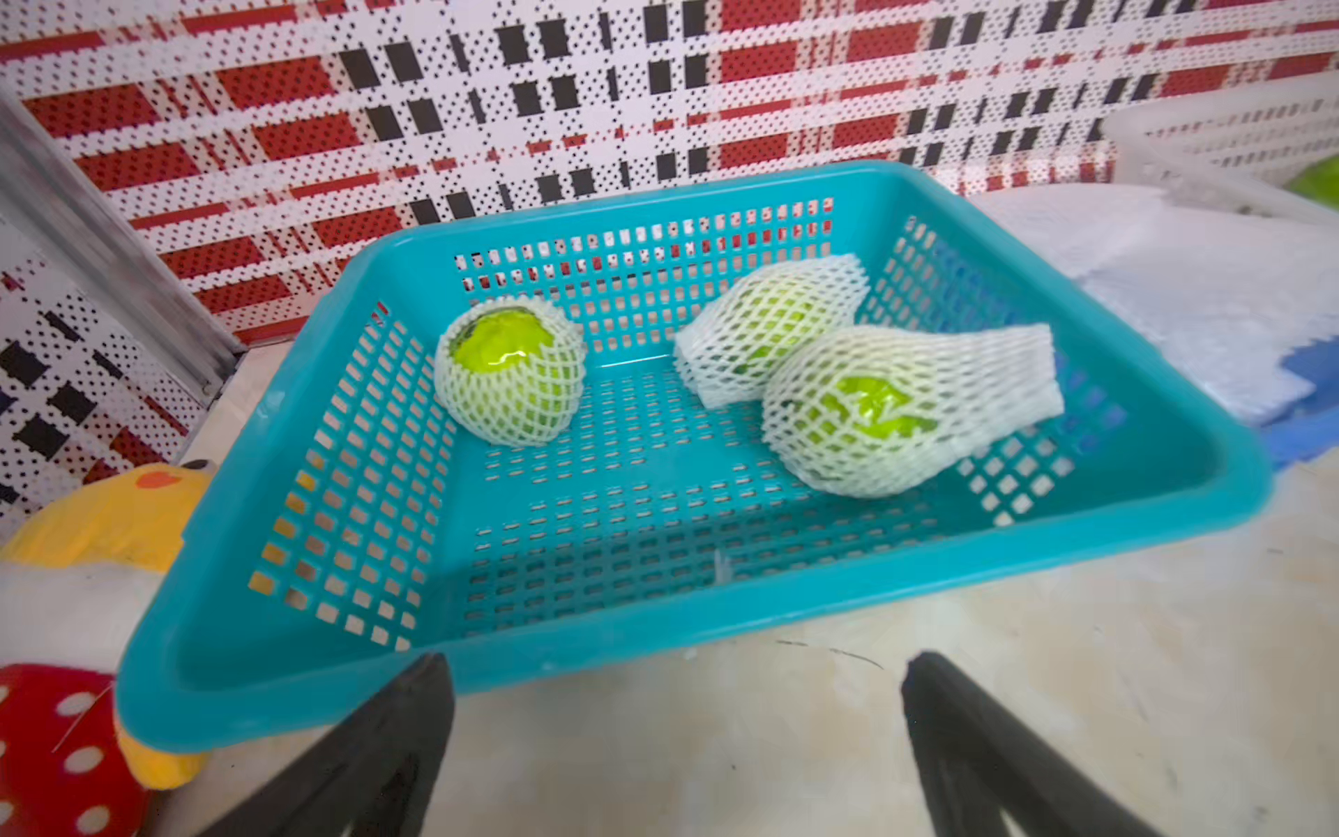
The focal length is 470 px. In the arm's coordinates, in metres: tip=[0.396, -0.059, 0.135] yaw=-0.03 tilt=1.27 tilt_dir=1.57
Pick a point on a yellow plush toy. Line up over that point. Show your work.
Yellow plush toy: pixel (123, 518)
Going straight down, the gripper lands at: (708, 800)
Offset right in the picture: about -0.232 m
Offset up in the picture: about 0.077 m
Picture right, in the arm's axes = (cos(yaw), sin(yaw)) = (cos(-0.03), sin(-0.03)) = (1.000, -0.030)
Picture up, in the arm's axes = (-sin(yaw), cos(yaw)) = (0.030, 1.000)
Move = offset right * picture right + offset up * picture up = -0.232 * (1.000, -0.030) + 0.077 * (0.030, 1.000) = (-0.230, 0.084) m
Target = tip + move = (0.396, -0.059) + (-0.230, 0.084) = (0.166, 0.025) m
Distance to move = sqrt((-0.230)^2 + 0.084^2) = 0.245 m
Already lined up (within 0.02 m)? 0.245 >= 0.02, so no
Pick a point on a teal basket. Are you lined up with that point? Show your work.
Teal basket: pixel (383, 538)
Going straight down, the gripper lands at: (708, 800)
Offset right in the picture: about -0.146 m
Offset up in the picture: about 0.087 m
Picture right, in the arm's axes = (cos(yaw), sin(yaw)) = (cos(-0.03), sin(-0.03)) = (1.000, -0.030)
Picture up, in the arm's axes = (-sin(yaw), cos(yaw)) = (0.030, 1.000)
Move = offset right * picture right + offset up * picture up = -0.146 * (1.000, -0.030) + 0.087 * (0.030, 1.000) = (-0.143, 0.091) m
Target = tip + move = (0.396, -0.059) + (-0.143, 0.091) = (0.253, 0.032) m
Distance to move = sqrt((-0.143)^2 + 0.091^2) = 0.169 m
Lined up (within 0.02 m)? 0.169 >= 0.02, so no
